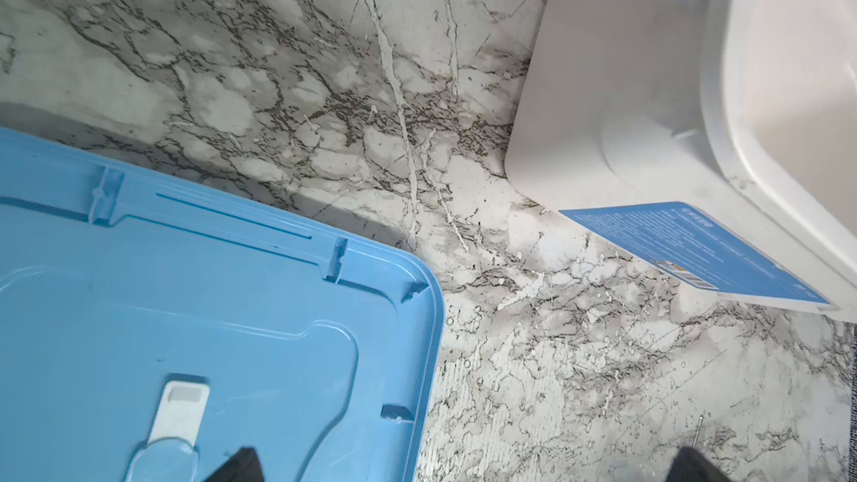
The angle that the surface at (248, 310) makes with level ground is 0 deg.
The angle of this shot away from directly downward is 25 deg.
